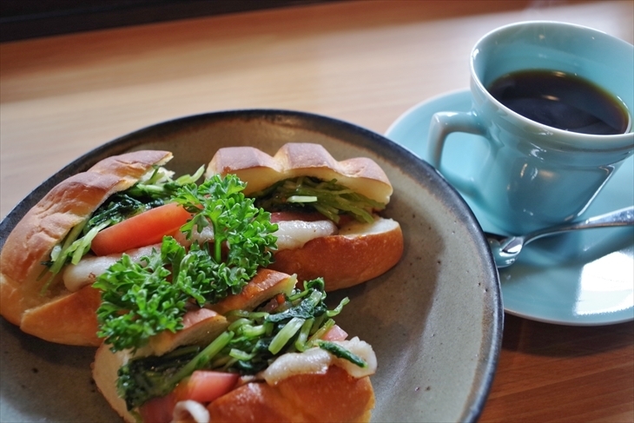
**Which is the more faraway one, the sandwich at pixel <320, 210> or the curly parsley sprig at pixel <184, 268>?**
sandwich

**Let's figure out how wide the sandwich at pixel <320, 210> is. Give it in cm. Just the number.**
6.1

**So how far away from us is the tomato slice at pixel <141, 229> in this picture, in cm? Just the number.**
28.0

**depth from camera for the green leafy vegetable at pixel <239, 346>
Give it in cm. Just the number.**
25.3

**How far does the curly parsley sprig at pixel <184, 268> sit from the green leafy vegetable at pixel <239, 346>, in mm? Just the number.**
35

